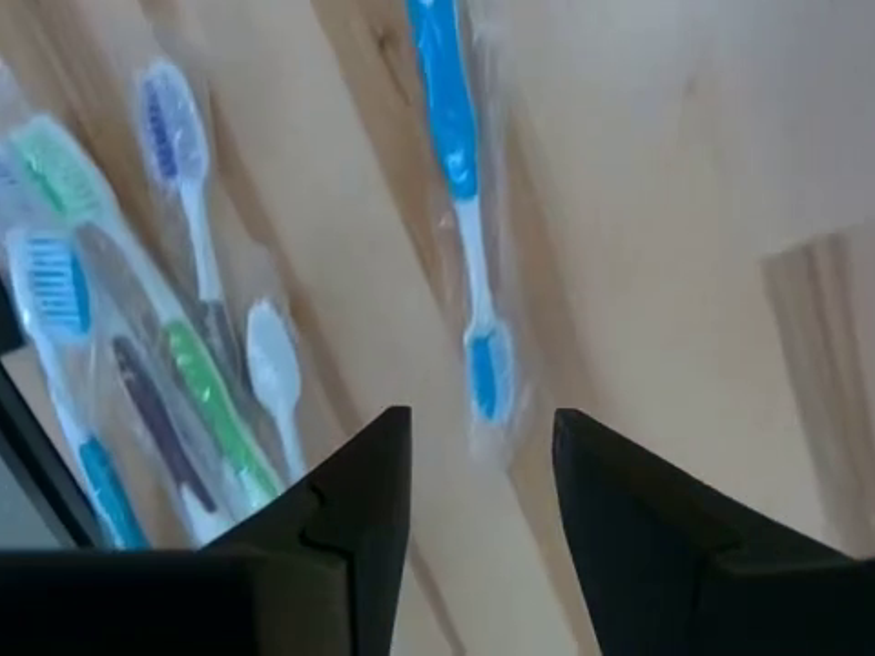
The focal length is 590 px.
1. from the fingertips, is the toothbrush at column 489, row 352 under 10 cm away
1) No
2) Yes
2)
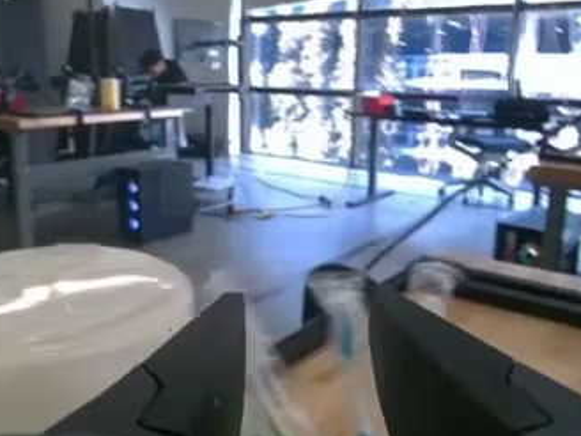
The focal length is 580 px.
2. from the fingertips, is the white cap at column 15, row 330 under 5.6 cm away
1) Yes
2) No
2)
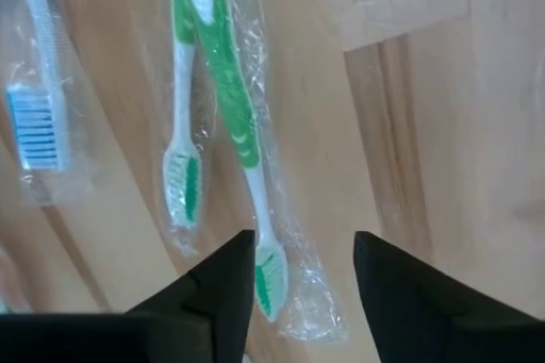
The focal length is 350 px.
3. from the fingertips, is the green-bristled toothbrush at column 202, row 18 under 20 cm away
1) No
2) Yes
2)
